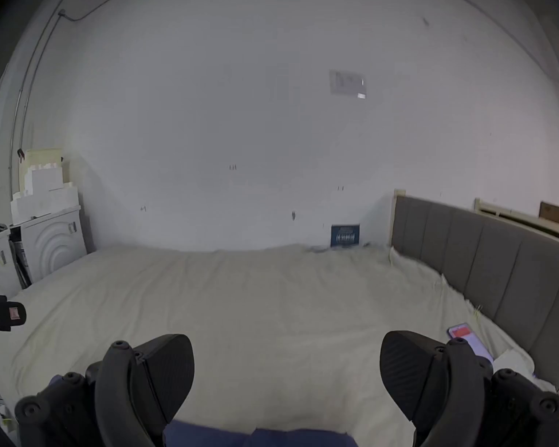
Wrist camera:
(1) What depth would a depth sensor at the camera report for the point at (300, 140)? I need it in centimetres. A rough figure will do.
Solution: 108 cm.
(2) What depth would a depth sensor at the camera report for the point at (229, 215)? I need it in centimetres. A rough figure will do.
Solution: 118 cm.
(3) What depth would a depth sensor at the camera report for the point at (292, 249)? I need it in centimetres. A rough figure will do.
Solution: 112 cm.
(4) What depth would a depth sensor at the camera report for the point at (389, 104)? I need it in centimetres. A rough figure will do.
Solution: 101 cm.
(5) What depth would a depth sensor at the camera report for the point at (289, 186)? I need it in centimetres. A rough figure will do.
Solution: 114 cm.
